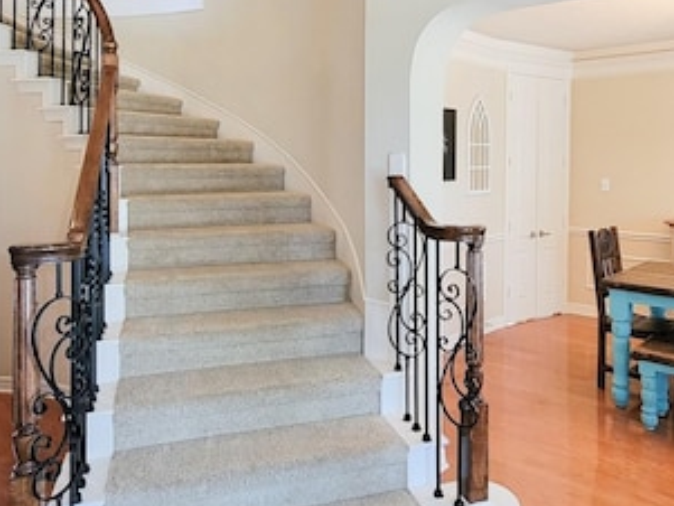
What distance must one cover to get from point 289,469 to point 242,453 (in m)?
0.20

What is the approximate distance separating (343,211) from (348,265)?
305 mm

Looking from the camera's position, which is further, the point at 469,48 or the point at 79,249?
the point at 469,48

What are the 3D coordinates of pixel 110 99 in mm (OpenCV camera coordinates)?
(-1098, -764, 3049)

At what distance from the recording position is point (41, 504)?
2115mm

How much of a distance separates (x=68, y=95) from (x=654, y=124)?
205 inches

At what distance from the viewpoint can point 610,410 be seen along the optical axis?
13.6 feet

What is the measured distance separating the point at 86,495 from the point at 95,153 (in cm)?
129

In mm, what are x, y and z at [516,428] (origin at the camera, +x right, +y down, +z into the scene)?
(1073, 1007, 3906)

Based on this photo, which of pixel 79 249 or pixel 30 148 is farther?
pixel 30 148

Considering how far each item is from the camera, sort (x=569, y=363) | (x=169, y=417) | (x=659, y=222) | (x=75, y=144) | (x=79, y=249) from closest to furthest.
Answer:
(x=79, y=249), (x=169, y=417), (x=75, y=144), (x=569, y=363), (x=659, y=222)

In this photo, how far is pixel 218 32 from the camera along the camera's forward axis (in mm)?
4579

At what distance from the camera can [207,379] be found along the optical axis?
2.92m

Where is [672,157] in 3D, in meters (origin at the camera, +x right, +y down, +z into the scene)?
(3.22, -0.93, 5.82)

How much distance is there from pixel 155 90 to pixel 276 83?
4.58 ft

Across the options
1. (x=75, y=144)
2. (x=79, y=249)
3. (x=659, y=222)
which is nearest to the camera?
(x=79, y=249)

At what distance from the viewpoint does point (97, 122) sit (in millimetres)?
2892

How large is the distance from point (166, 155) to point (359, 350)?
185cm

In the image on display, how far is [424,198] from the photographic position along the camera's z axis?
10.9ft

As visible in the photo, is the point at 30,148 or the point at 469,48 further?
the point at 469,48

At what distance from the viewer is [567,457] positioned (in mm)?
3536

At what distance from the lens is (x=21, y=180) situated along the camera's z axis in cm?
439

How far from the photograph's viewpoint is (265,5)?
414cm
